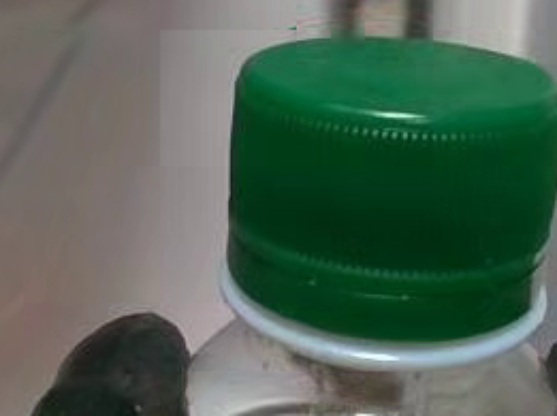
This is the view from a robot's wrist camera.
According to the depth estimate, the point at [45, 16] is 33.1 cm from the camera.
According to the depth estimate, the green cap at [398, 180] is 6.7 cm from the camera.
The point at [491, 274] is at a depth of 7.2 cm.
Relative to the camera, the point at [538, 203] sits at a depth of 7.3 cm.
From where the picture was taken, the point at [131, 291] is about 36.5 cm away.
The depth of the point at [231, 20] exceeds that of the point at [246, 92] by 23.6 cm.
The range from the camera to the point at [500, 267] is 7.3 cm.
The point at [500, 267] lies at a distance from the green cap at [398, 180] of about 1.3 cm.
